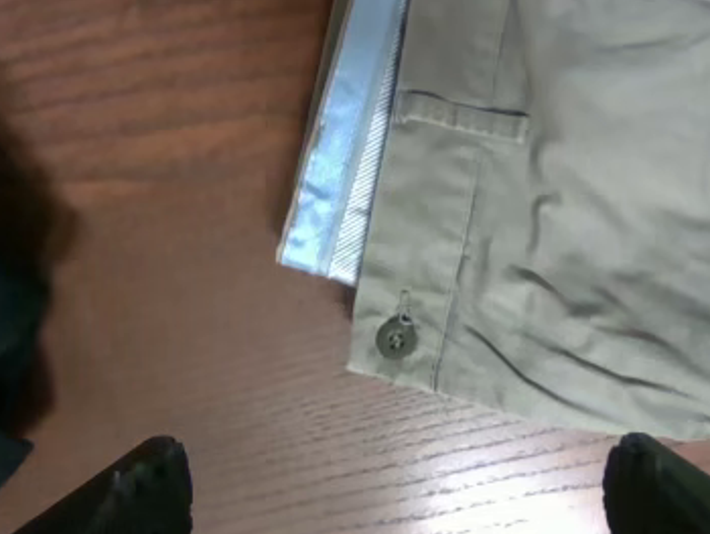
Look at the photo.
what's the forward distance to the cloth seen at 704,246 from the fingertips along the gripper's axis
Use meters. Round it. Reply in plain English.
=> The along-axis distance from the fingertips to the cloth seen at 704,246 works out to 0.17 meters.
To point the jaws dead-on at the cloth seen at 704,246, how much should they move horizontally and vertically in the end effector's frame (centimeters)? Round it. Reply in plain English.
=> To line the gripper up with the cloth seen at 704,246 in its own frame, it should move 13 centimeters to the right and 5 centimeters down.
